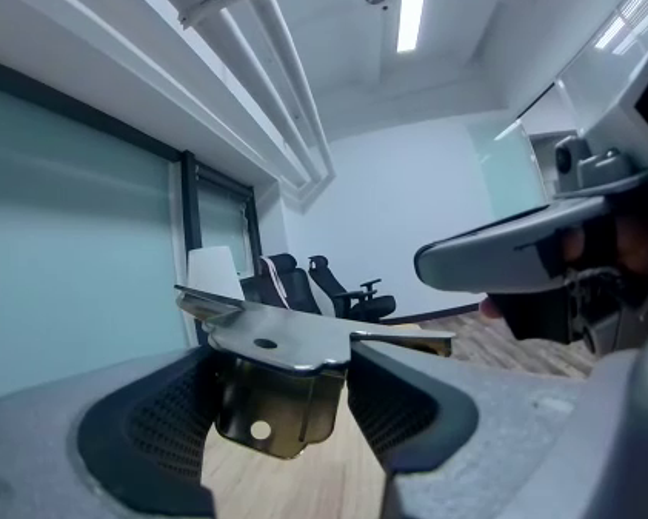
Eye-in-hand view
Does the camera see the bracket at <273, 402> at a greater distance than the spot at <453, 113>?
No.
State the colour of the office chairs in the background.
The office chairs are black.
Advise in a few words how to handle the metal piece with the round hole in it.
Grip firmly, mind the edges
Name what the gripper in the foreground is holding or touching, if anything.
A bent metal bracket
